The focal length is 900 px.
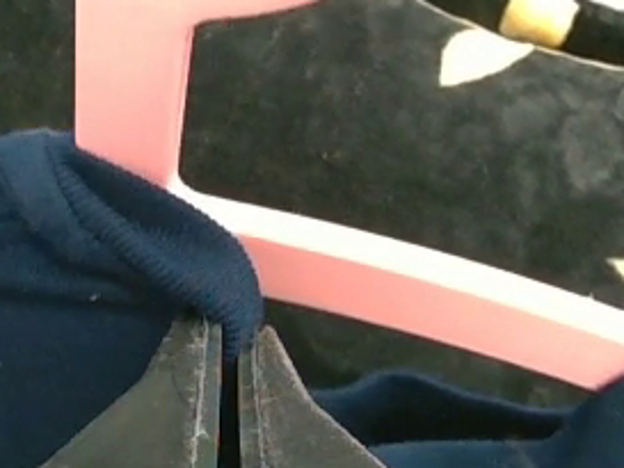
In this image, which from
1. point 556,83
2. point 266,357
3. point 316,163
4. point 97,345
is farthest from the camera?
point 556,83

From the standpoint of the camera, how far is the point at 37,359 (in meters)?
0.142

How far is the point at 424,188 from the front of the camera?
1.271 feet

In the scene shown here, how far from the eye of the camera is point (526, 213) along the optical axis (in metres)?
0.387

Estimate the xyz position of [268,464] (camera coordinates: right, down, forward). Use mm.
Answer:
(-4, 22, 84)

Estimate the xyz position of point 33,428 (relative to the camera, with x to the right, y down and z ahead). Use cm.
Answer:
(-4.7, 3.3, 14.8)

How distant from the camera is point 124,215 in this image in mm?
133

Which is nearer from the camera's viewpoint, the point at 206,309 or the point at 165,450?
the point at 165,450

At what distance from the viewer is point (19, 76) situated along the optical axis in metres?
0.405

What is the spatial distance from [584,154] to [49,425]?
1.017ft

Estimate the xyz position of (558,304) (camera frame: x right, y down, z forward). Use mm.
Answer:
(41, 12, 152)

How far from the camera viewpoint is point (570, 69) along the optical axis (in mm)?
440

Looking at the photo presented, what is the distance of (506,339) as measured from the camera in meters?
0.153

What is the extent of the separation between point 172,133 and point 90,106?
0.013 meters

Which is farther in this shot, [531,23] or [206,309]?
[531,23]

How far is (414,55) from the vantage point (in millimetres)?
416

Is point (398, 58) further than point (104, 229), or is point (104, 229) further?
point (398, 58)

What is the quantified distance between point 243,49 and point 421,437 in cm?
26.4

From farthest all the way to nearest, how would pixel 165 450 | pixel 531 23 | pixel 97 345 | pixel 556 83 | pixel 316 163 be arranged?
1. pixel 531 23
2. pixel 556 83
3. pixel 316 163
4. pixel 97 345
5. pixel 165 450

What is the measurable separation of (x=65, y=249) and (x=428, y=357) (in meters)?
0.268

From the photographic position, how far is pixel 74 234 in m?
0.131

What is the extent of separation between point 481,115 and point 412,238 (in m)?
0.066

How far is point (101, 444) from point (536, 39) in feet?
1.389
